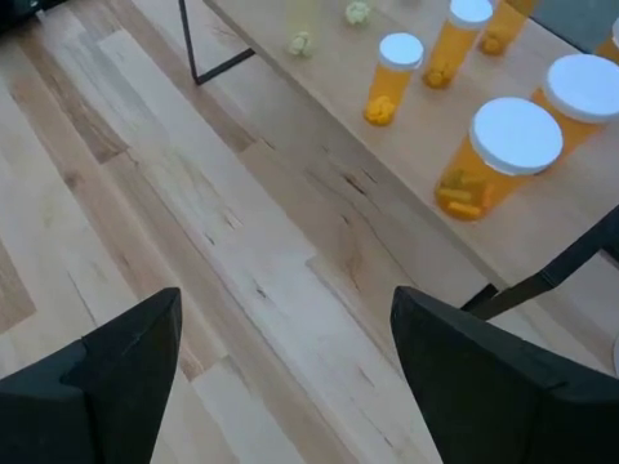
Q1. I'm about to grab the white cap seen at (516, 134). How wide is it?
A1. Best guess: 1.8 inches.

